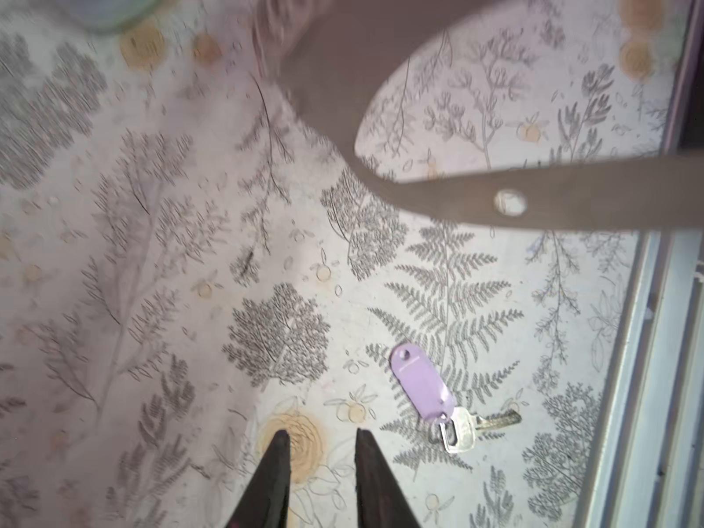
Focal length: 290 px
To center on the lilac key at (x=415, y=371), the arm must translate right.
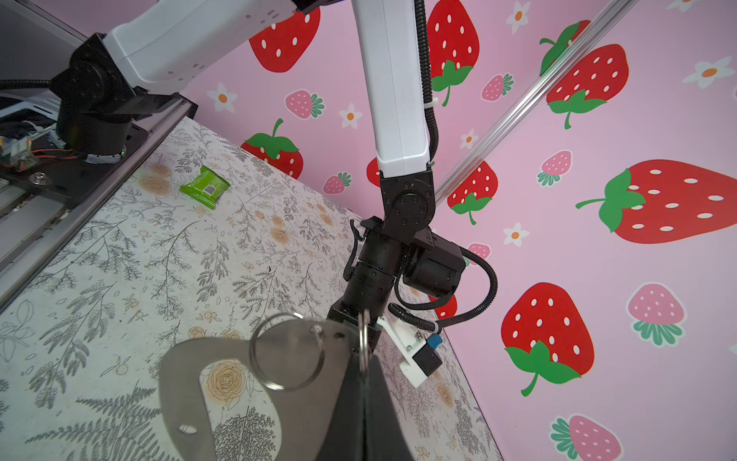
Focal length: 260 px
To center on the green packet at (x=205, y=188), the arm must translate left.
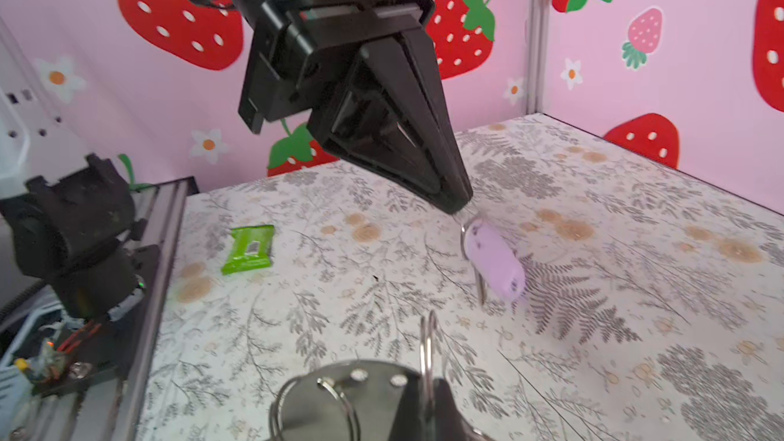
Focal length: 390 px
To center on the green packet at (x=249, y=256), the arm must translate left.
